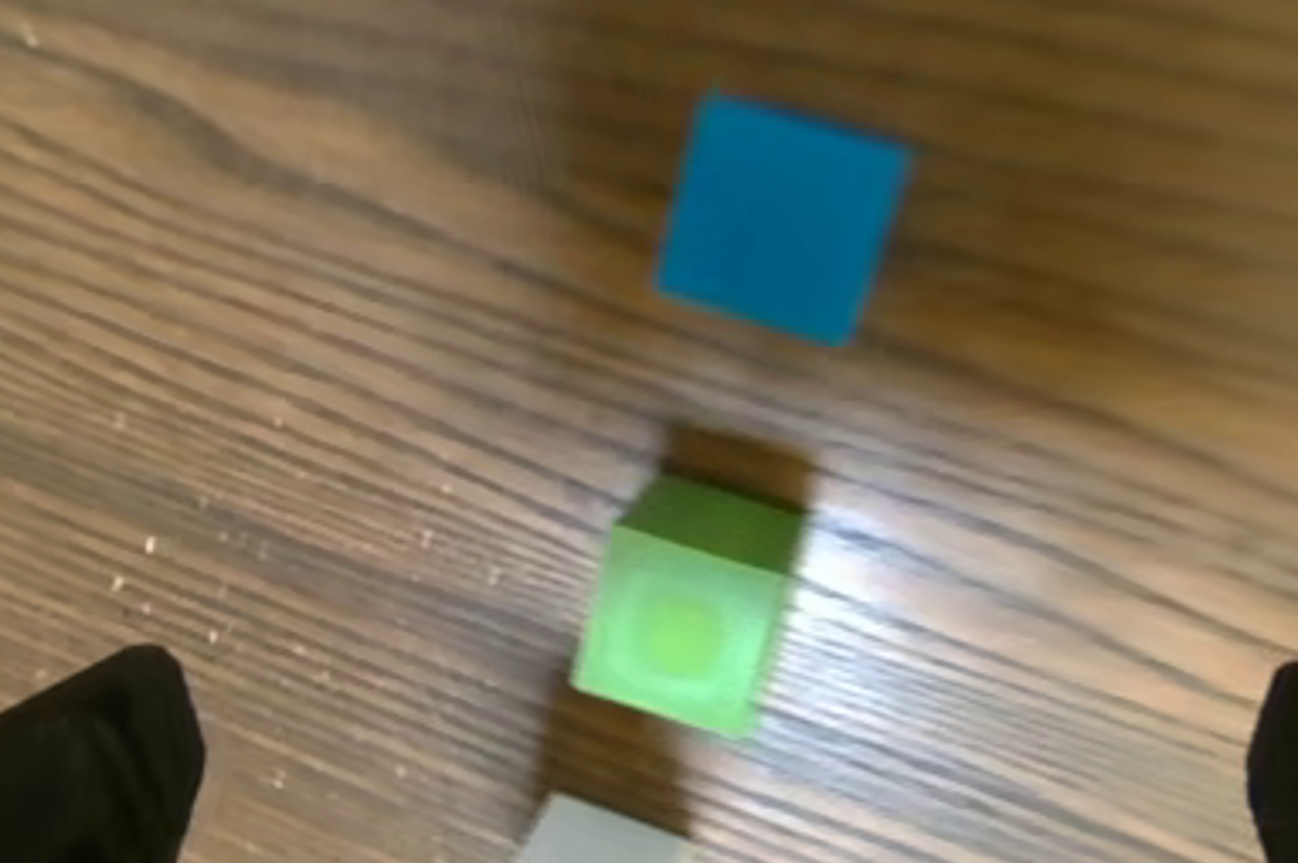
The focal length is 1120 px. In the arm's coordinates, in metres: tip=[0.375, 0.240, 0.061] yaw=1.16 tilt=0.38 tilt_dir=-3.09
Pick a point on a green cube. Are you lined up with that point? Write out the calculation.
Green cube: at (691, 609)
Going straight down, the gripper lands at: (811, 494)
Gap right in the picture ~ -0.014 m
Gap up in the picture ~ -0.011 m
Picture right, in the arm's axes = (cos(yaw), sin(yaw)) = (cos(1.16), sin(1.16)) = (0.399, 0.917)
Picture up, in the arm's axes = (-sin(yaw), cos(yaw)) = (-0.917, 0.399)
Move = gap right * picture right + gap up * picture up = -0.014 * (0.399, 0.917) + (-0.011) * (-0.917, 0.399) = (0.005, -0.017) m
Goal = tip + move = (0.375, 0.240) + (0.005, -0.017) = (0.380, 0.223) m
Length of the move = sqrt(0.005**2 + (-0.017)**2) = 0.018 m
Lined up (within 0.02 m)? 0.018 < 0.02, so yes
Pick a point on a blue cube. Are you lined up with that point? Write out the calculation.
Blue cube: at (790, 222)
Going straight down, the gripper lands at: (811, 494)
Gap right in the picture ~ -0.001 m
Gap up in the picture ~ 0.043 m
Picture right, in the arm's axes = (cos(yaw), sin(yaw)) = (cos(1.16), sin(1.16)) = (0.399, 0.917)
Picture up, in the arm's axes = (-sin(yaw), cos(yaw)) = (-0.917, 0.399)
Move = gap right * picture right + gap up * picture up = -0.001 * (0.399, 0.917) + 0.043 * (-0.917, 0.399) = (-0.040, 0.016) m
Goal = tip + move = (0.375, 0.240) + (-0.040, 0.016) = (0.335, 0.256) m
Length of the move = sqrt((-0.040)**2 + 0.016**2) = 0.043 m
Lined up (within 0.02 m)? 0.043 >= 0.02, so no
